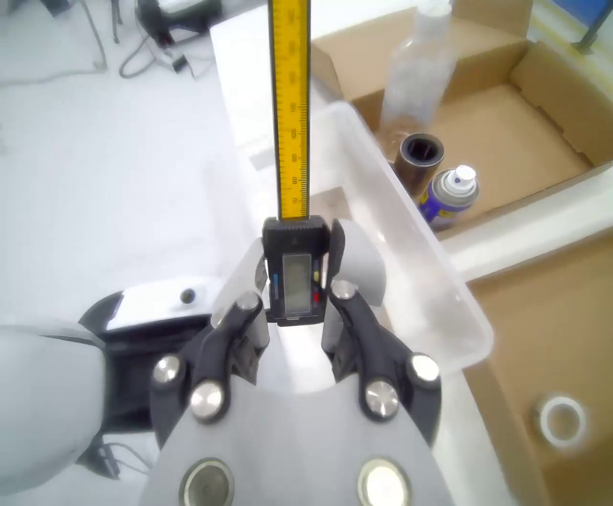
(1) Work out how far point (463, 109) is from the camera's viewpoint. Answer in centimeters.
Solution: 34.9
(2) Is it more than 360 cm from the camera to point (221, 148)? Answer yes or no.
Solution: no
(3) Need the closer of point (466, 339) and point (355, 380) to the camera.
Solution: point (355, 380)
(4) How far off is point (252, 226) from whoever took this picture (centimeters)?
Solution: 35.4
